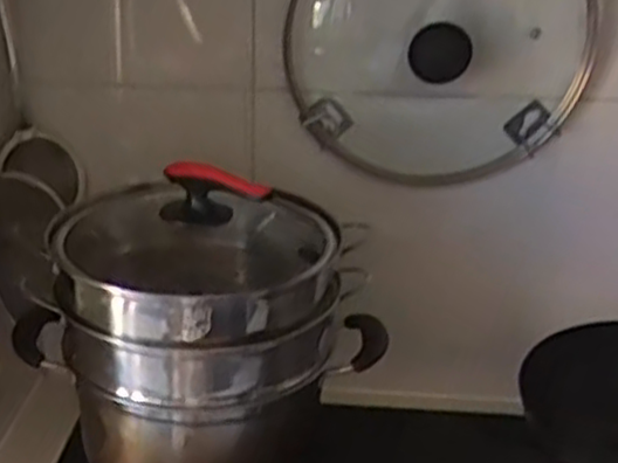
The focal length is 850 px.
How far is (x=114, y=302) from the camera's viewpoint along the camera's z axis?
63.2 centimetres

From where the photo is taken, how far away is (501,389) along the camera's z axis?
3.594ft

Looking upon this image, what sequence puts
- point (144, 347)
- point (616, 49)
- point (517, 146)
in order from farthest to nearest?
point (517, 146), point (616, 49), point (144, 347)

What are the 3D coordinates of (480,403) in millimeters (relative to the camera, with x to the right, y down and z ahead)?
(214, 217, 1070)

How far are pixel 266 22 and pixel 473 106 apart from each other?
0.828 feet

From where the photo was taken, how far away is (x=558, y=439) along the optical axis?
2.838ft

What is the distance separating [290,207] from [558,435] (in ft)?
1.178

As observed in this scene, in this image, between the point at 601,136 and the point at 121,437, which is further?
the point at 601,136

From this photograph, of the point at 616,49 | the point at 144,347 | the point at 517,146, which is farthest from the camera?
the point at 517,146

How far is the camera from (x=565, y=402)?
2.797 feet

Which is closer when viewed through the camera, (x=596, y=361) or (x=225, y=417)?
(x=225, y=417)

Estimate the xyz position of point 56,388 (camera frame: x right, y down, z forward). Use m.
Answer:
(-0.253, 0.158, 0.831)

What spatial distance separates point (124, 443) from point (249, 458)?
104mm

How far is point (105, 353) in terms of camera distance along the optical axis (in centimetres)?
65.3

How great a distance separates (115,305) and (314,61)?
1.414 feet

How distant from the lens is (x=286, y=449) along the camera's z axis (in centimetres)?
100.0

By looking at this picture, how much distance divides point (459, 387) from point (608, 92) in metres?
0.403

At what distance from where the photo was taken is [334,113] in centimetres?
90.8

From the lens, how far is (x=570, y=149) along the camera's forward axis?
0.959m

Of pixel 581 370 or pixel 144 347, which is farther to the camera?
pixel 581 370

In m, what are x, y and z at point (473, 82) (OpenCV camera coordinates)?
(0.172, -0.157, 0.912)

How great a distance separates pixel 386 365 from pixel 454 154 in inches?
11.06

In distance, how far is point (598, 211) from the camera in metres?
1.088
